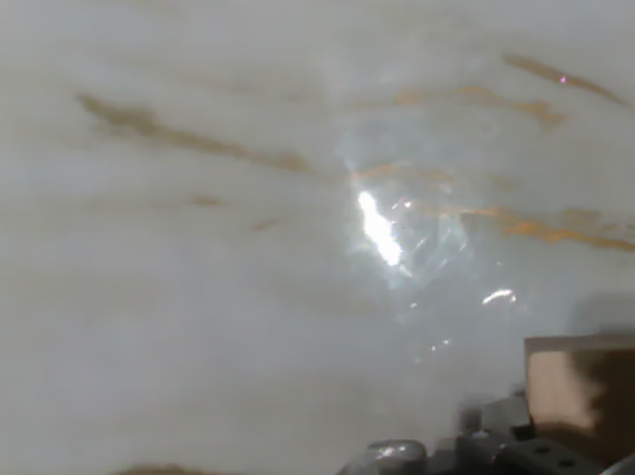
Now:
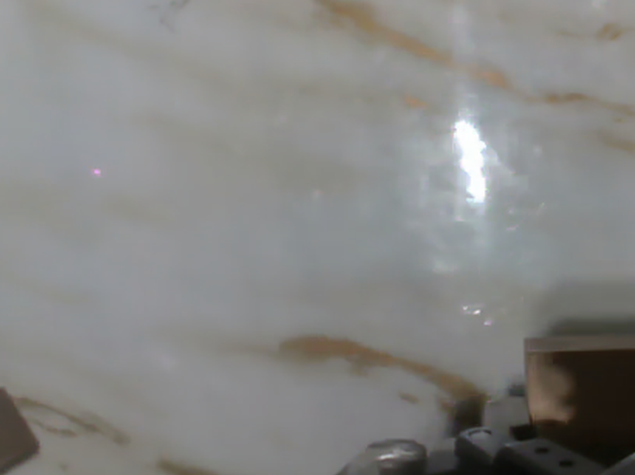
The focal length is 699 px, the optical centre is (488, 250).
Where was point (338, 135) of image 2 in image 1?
[136, 249]
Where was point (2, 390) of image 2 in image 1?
out of view
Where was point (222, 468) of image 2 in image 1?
out of view
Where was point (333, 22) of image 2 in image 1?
[115, 131]
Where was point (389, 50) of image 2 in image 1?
[177, 151]
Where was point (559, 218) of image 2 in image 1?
[384, 300]
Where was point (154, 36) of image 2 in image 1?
out of view
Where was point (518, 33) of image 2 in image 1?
[310, 112]
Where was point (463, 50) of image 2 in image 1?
[255, 139]
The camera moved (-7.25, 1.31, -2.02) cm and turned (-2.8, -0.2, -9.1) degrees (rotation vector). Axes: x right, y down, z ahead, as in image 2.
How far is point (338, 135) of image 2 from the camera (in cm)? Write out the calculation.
Match in image 1: (136, 249)
Lens distortion: small
Without the rotation = (136, 249) rotated by (2.8, 0.2, 9.1) degrees = (145, 159)
Disparity in x = 145 - 338 = -193 px
Pixels from centre = 145 - 488 = -343 px
Depth = (focal length × move right - pixels from centre × move ahead) / disparity = (699 × (-7.25) - (-343) × (-2.02)) / (-193) = (-5067.75 - 692.86) / (-193) = -5760.61 / (-193) = 29.8 cm
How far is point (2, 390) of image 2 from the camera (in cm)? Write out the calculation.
Match in image 1: out of view, so can't triangulate
Depth ≈ 30.3 cm
